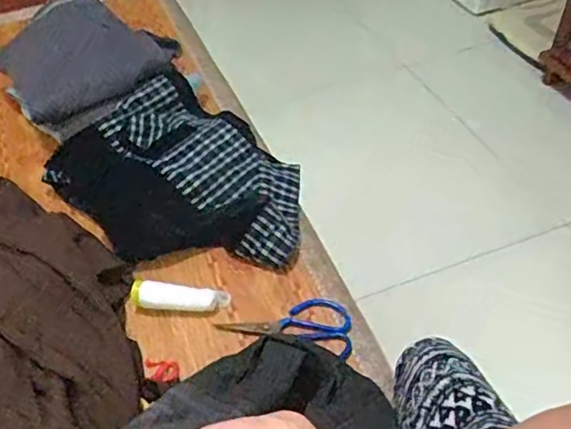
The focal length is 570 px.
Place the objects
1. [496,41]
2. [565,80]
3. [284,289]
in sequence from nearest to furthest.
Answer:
[284,289]
[565,80]
[496,41]

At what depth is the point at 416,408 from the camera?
2.173 feet

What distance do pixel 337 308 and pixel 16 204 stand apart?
549mm

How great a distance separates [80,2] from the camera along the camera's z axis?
1072 millimetres

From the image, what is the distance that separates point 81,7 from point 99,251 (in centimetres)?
49.9

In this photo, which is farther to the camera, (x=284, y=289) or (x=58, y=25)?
(x=58, y=25)

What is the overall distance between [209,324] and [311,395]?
0.693ft

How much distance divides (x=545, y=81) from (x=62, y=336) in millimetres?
1764

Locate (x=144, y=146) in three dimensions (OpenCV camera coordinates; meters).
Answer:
(-0.235, -0.112, 0.948)

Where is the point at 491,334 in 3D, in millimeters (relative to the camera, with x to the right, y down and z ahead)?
(602, 353, 1705)

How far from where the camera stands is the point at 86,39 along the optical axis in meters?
1.03

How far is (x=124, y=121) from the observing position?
975 millimetres

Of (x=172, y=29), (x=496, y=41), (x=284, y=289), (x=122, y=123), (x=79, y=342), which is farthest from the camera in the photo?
(x=496, y=41)

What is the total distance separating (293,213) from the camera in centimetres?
93.8

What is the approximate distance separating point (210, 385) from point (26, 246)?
0.36m

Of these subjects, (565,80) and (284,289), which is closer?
(284,289)

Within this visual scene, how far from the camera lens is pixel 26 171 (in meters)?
1.03

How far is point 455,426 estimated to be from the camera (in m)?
0.62

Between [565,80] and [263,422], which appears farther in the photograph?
[565,80]

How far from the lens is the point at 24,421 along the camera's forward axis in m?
0.63

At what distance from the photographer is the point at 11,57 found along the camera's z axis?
1019 millimetres

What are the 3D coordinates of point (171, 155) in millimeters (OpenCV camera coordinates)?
(-184, -95, 919)

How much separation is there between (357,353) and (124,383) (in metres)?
0.31
